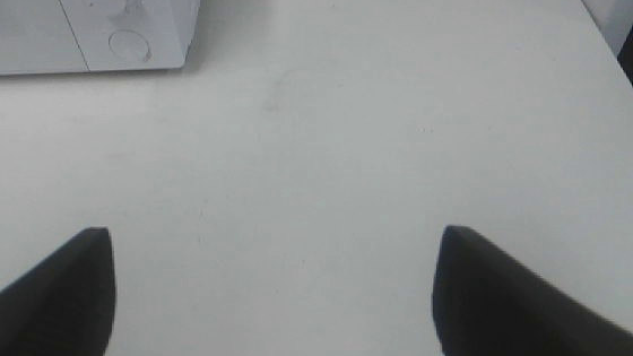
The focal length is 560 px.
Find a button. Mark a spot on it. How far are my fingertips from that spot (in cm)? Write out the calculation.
Where the fingertips would meet: pixel (272, 267), depth ≈ 12.0 cm
Button: pixel (129, 45), depth ≈ 51.3 cm
Forward = object depth - fingertip depth = 51.3 - 12.0 = 39.3 cm
Right of the fingertips ≈ -12.9 cm
Down from the fingertips ≈ -10.0 cm
Total distance = √(forward² + right² + down²) = √(39.3² + (-12.9)² + (-10.0)²) = 42.6 cm
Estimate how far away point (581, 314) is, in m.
0.09
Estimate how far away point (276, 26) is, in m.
0.59
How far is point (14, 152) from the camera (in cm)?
49.5
